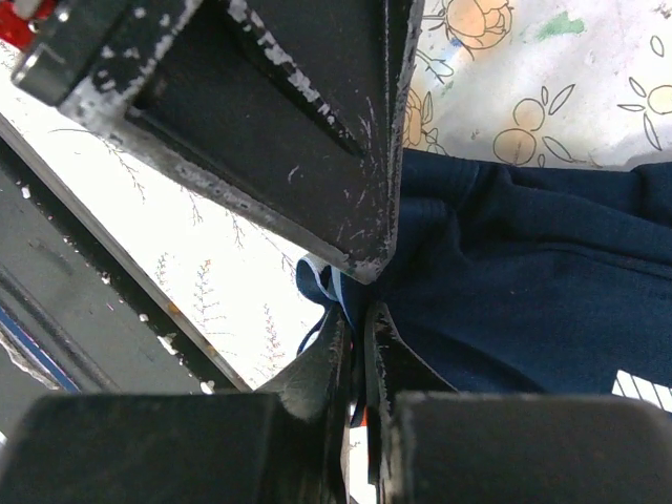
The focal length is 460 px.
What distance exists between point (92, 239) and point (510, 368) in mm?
174

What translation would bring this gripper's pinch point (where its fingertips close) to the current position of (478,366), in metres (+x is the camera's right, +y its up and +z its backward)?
(0.041, -0.019, -0.003)

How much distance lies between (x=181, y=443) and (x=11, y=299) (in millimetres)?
235

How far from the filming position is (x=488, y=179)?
140 millimetres

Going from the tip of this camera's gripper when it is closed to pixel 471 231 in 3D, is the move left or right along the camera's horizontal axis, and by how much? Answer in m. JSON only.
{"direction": "right", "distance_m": 0.037}

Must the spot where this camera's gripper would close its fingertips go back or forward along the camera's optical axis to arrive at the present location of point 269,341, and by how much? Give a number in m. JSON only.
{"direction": "forward", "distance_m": 0.036}

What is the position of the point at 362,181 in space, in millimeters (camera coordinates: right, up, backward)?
(6, 16, -102)

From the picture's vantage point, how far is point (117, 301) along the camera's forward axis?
0.20 m

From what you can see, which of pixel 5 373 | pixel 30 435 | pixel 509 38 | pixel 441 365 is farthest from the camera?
pixel 5 373

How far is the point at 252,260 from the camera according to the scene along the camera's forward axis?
0.18m

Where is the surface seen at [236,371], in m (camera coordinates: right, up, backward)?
(-0.042, -0.050, -0.194)

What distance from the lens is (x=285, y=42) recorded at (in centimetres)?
7.7

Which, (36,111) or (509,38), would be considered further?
(36,111)

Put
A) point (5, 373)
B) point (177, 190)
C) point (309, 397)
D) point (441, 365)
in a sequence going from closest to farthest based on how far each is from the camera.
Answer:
point (309, 397)
point (441, 365)
point (177, 190)
point (5, 373)

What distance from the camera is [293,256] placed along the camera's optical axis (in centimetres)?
17.1

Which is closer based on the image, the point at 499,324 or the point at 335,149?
the point at 335,149

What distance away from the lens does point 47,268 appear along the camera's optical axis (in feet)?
0.68

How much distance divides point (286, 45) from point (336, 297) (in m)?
0.07

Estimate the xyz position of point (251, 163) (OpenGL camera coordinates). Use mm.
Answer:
(-15, 16, -84)

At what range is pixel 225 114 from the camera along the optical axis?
79 millimetres

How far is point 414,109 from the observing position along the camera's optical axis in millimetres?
145

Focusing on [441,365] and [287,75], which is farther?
[441,365]

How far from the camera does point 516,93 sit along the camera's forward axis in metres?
0.13

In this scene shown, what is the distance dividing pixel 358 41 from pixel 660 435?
79 millimetres

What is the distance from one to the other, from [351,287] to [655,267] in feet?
0.31

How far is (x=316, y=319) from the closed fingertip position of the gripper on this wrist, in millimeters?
31
